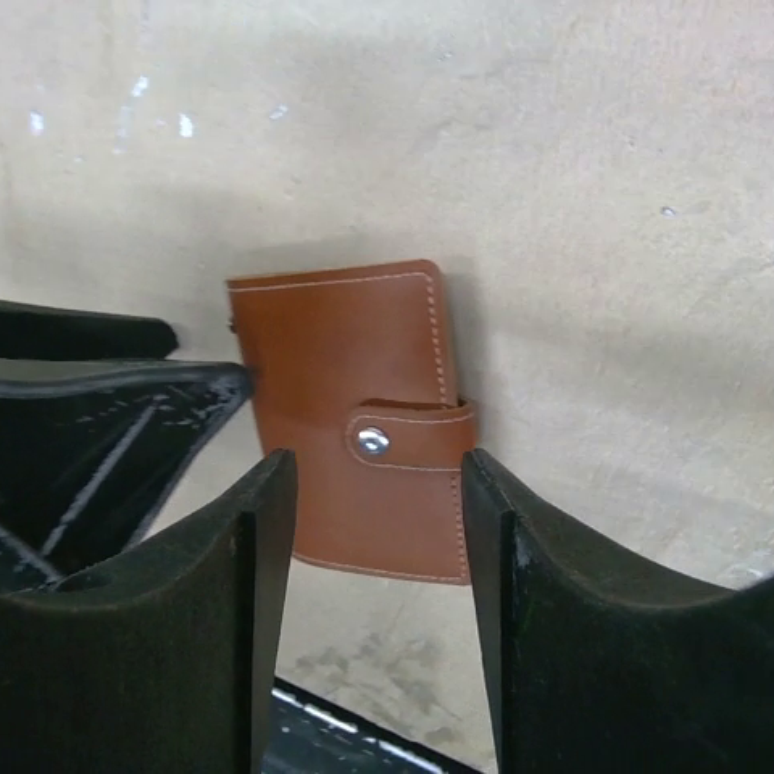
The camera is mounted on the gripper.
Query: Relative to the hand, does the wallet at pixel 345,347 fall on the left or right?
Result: Left
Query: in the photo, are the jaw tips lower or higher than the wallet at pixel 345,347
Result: Lower
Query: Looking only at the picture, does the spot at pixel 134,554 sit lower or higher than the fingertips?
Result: Lower
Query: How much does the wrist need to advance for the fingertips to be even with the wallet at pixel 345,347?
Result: Roughly 0.050 m
